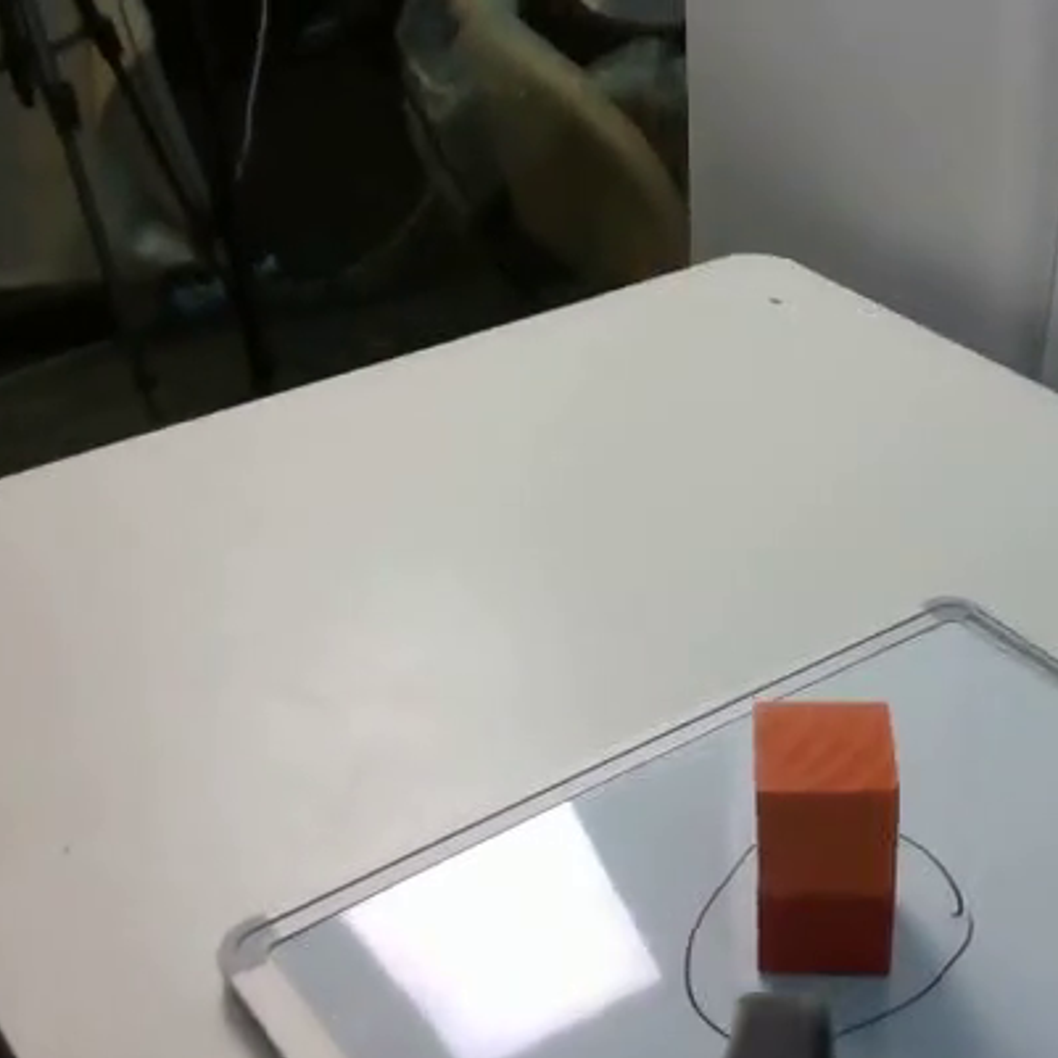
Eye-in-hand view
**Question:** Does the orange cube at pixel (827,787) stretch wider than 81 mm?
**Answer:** nope

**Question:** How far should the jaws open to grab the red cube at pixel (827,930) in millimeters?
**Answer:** 49

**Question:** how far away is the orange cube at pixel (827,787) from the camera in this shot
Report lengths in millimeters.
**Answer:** 535

